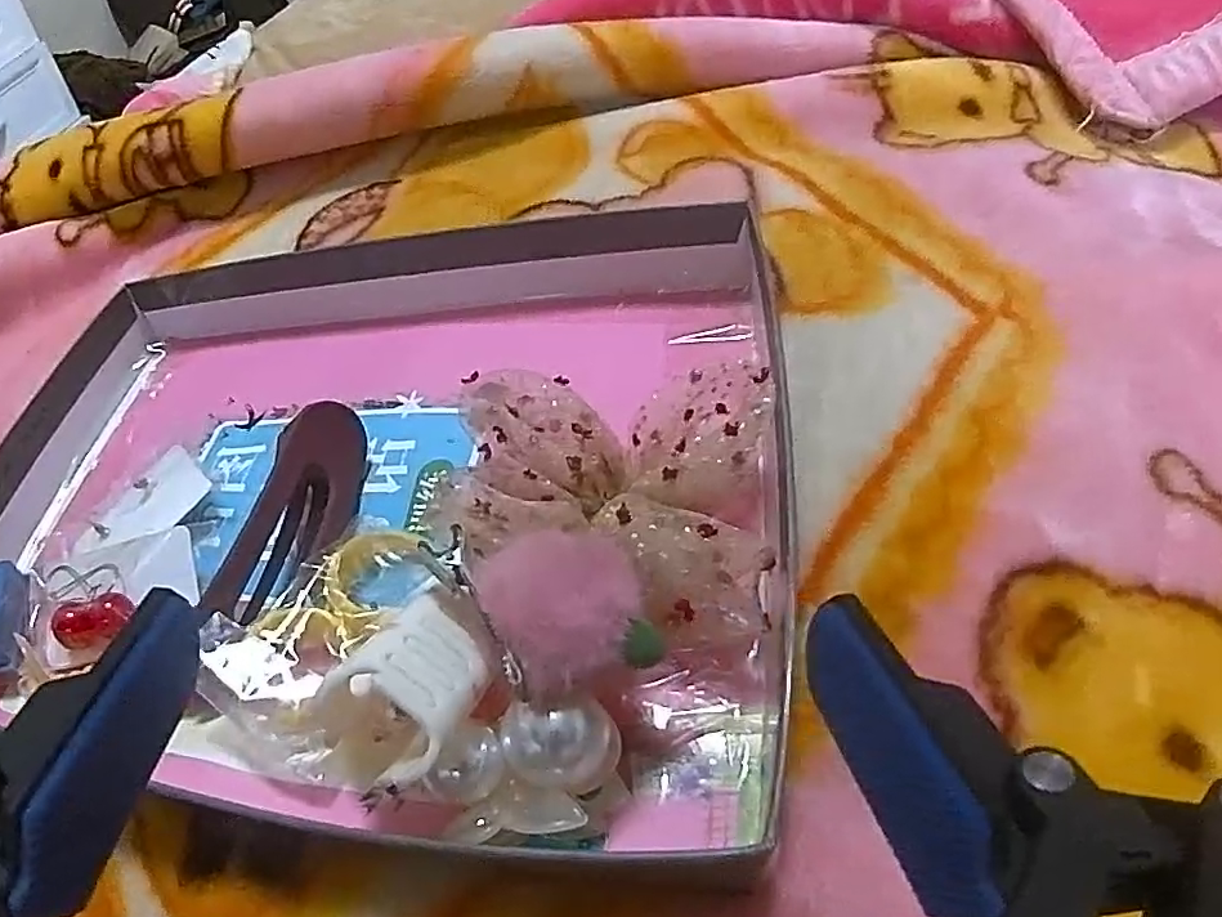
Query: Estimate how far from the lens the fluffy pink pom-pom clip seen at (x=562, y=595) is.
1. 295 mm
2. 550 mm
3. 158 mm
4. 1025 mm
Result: 3
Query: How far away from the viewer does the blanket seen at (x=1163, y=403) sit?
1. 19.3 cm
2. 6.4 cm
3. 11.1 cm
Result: 1
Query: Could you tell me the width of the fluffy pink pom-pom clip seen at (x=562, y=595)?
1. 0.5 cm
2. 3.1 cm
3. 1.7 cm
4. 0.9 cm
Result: 2
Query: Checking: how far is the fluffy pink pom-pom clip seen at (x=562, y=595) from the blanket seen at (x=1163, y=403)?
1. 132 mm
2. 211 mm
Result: 2
